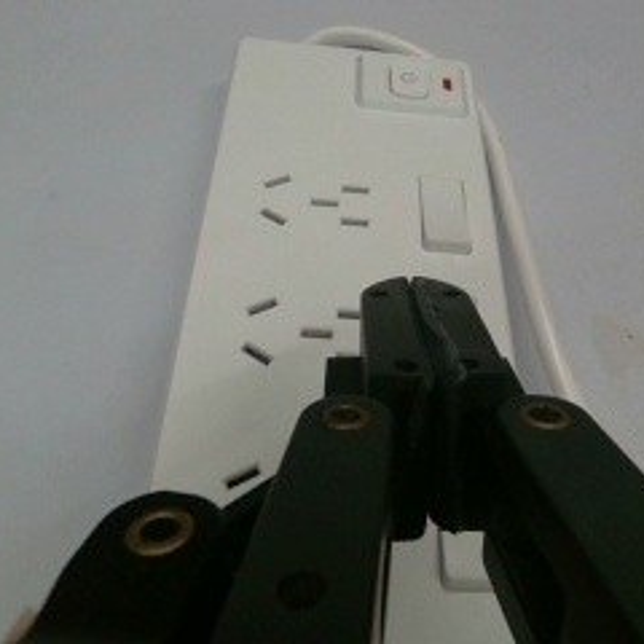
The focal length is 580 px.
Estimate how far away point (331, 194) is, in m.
0.172
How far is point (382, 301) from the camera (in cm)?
10.2
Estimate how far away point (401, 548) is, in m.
0.122
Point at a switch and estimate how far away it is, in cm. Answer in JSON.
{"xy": [446, 237], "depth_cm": 16.6}
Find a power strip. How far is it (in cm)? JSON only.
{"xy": [347, 207], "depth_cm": 17.1}
